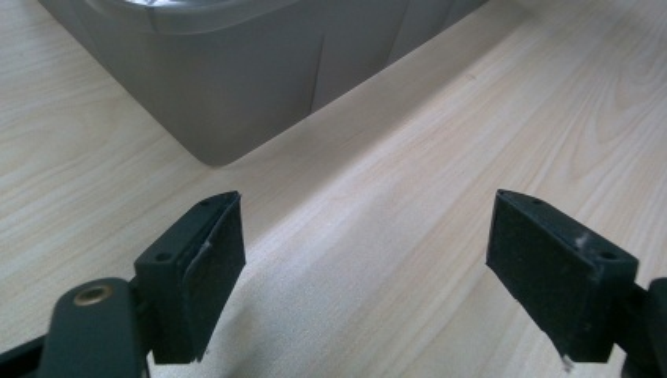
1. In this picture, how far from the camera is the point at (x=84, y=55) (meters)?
Around 0.171 meters.
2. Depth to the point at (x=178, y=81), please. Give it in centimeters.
10.4 centimeters or so.
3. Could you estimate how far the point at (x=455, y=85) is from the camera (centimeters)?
It's roughly 20.5 centimeters from the lens.
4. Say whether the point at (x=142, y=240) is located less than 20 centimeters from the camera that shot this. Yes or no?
Yes.
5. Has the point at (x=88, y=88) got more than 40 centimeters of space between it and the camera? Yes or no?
No.
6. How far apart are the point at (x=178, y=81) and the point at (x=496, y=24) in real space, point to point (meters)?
It comes to 0.239 meters.
